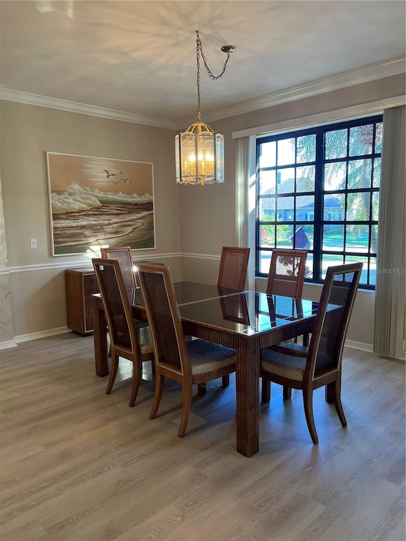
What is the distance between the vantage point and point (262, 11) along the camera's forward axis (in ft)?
8.66

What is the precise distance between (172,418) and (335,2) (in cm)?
298

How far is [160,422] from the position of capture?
8.91 ft

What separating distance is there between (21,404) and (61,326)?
1931 mm

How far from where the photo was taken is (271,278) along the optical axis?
355 centimetres

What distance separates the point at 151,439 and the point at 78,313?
2512 millimetres

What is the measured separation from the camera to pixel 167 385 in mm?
3340

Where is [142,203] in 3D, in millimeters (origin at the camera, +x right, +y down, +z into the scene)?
(-852, -945, 5523)

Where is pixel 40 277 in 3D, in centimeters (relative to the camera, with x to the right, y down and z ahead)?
(-193, 8, 467)

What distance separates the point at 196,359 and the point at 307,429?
2.87 ft

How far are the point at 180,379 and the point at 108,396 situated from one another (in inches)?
36.1

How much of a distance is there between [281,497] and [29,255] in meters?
3.79

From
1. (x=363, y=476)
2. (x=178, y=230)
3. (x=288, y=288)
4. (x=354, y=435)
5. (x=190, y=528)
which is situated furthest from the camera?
(x=178, y=230)

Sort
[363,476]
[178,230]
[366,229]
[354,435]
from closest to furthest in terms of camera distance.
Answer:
1. [363,476]
2. [354,435]
3. [366,229]
4. [178,230]

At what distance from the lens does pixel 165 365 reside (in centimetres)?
263

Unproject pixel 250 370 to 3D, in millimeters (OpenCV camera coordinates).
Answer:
(272, 573, 2260)

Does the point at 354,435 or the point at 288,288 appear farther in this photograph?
the point at 288,288

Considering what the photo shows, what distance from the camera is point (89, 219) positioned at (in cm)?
500

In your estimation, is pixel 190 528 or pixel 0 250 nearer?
pixel 190 528

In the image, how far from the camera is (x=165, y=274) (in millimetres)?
2342

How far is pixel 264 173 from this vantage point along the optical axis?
5094 millimetres

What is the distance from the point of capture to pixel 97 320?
11.4 ft

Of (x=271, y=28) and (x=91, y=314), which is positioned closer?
(x=271, y=28)
